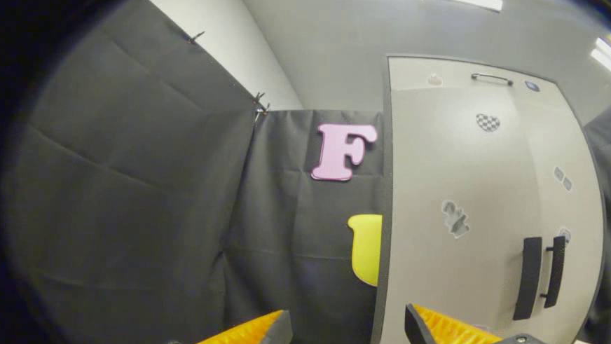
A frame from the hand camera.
depth check: the spot at pixel 399,330 beyond the spot at pixel 296,324? (Y/N)
N.
Camera distance of the spot at pixel 470,206?
303 millimetres.
Find the tall pale-grey cabinet. Give the pixel, then the depth in millimetres. If something is missing from the image, reply missing.
453,222, 306 millimetres
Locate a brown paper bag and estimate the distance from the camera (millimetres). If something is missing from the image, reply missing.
missing
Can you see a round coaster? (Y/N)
N.
